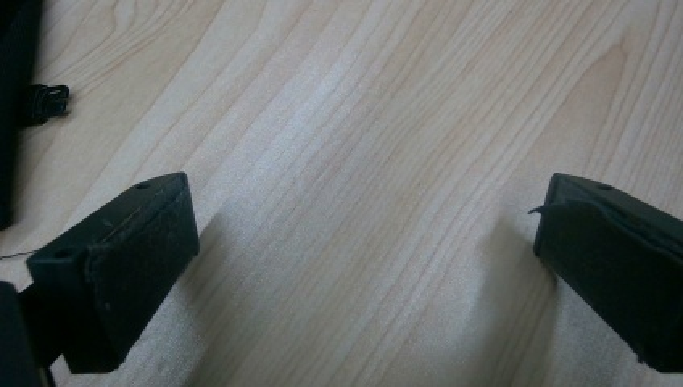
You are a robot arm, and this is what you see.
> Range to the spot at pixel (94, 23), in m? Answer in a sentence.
The camera is 0.127 m from the spot at pixel (94, 23).
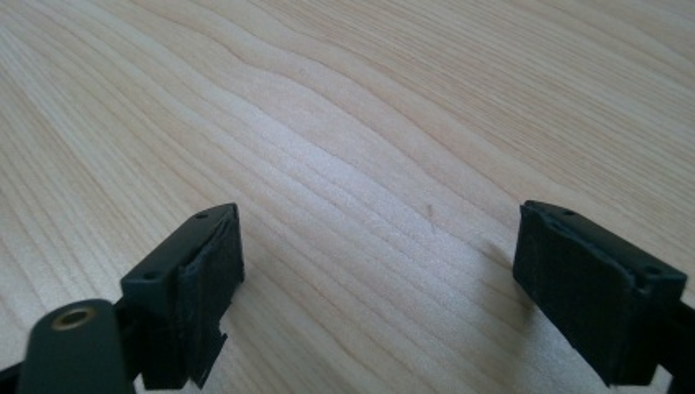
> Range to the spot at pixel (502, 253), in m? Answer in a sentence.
The camera is 0.106 m from the spot at pixel (502, 253).
